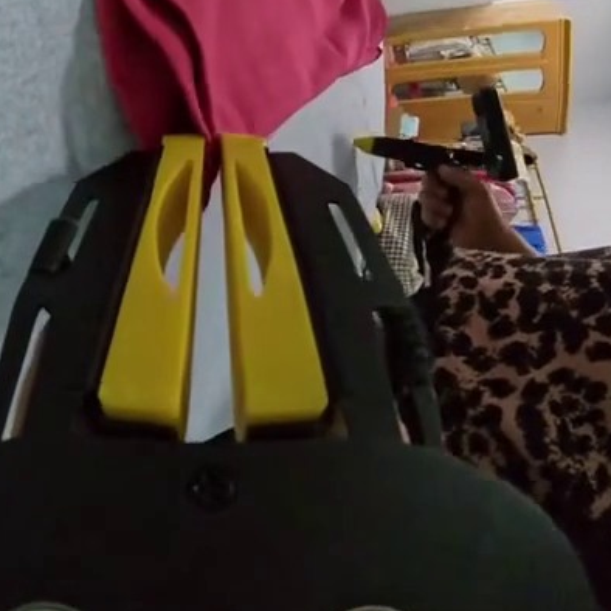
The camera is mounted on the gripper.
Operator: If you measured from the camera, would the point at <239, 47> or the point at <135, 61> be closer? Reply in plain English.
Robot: the point at <135, 61>
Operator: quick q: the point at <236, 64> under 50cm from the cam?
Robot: yes
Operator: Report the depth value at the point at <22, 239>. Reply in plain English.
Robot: 12.3cm from the camera.
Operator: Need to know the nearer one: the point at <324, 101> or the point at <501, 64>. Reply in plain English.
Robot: The point at <324, 101> is the nearer one.
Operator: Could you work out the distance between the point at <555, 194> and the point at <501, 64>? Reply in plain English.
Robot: approx 109.5cm
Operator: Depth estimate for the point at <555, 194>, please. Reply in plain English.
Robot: 271.5cm, roughly.
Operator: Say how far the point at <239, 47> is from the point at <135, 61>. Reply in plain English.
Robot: That's roughly 9.1cm.
